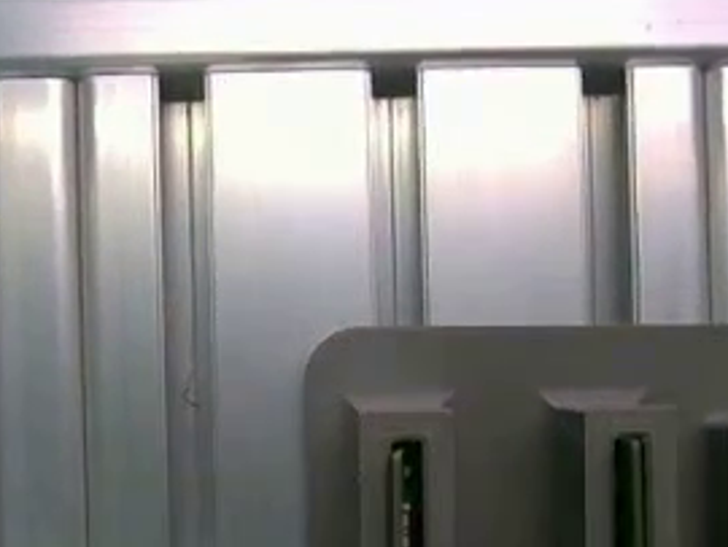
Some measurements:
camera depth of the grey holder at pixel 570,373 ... 19.4 centimetres.
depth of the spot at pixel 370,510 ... 16.8 centimetres.
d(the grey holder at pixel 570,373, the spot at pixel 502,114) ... 5.1 centimetres.
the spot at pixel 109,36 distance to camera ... 20.5 centimetres.
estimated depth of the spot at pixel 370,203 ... 20.3 centimetres.
